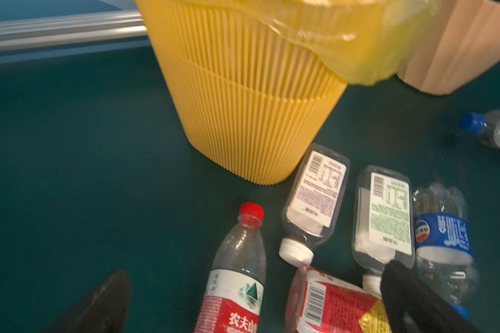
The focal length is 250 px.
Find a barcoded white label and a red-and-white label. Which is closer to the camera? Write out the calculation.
Barcoded white label: pixel (319, 186), depth ≈ 34.8 cm
Red-and-white label: pixel (234, 291), depth ≈ 25.2 cm
Depths: 25.2 < 34.8
Closer: red-and-white label
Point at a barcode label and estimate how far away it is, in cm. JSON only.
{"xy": [316, 290], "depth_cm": 25.9}
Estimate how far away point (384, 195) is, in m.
0.351
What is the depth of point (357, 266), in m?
0.334
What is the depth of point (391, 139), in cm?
45.0
